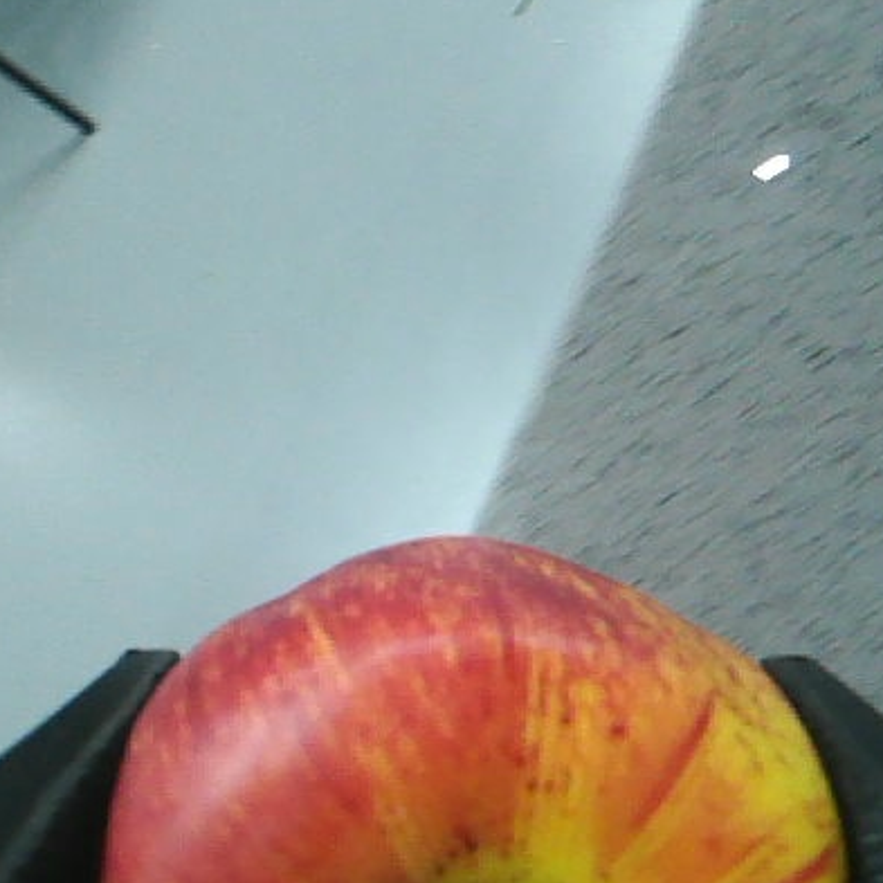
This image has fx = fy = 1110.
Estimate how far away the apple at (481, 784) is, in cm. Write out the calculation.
True size ≈ 5.7 cm
Edges: (117, 784), (827, 784)
Size in the image = 827 − 117 = 710 px
Depth = focal length × true size / size in the image = 1110 × 5.7 / 710 = 8.9 cm
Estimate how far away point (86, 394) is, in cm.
130.0
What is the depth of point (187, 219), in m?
1.325
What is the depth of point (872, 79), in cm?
29.4
